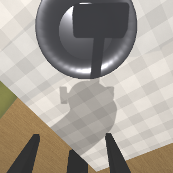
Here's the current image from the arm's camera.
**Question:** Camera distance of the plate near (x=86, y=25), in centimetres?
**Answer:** 20.2

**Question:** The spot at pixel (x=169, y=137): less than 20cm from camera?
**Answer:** no

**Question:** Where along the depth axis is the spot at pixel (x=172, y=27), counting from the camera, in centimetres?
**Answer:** 20.8

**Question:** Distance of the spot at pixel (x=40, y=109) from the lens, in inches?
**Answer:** 11.3

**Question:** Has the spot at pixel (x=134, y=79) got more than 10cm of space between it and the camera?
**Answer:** yes

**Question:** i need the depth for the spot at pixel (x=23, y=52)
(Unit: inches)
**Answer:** 8.9

